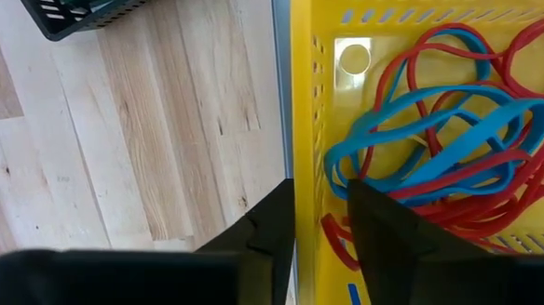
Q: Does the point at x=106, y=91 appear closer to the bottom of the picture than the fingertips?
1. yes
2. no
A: 2. no
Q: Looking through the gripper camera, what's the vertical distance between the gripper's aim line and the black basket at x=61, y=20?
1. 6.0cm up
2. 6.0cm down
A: 1. 6.0cm up
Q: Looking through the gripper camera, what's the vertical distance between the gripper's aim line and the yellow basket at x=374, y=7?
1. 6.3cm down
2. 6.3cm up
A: 2. 6.3cm up
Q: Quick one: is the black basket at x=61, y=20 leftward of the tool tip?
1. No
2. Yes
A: 2. Yes
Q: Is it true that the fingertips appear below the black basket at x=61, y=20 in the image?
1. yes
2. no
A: 1. yes
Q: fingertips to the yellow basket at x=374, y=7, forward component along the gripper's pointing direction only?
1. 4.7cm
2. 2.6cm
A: 1. 4.7cm
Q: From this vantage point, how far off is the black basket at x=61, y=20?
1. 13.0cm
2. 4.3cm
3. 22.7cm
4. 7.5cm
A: 3. 22.7cm
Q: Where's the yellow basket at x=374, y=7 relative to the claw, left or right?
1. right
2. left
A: 1. right
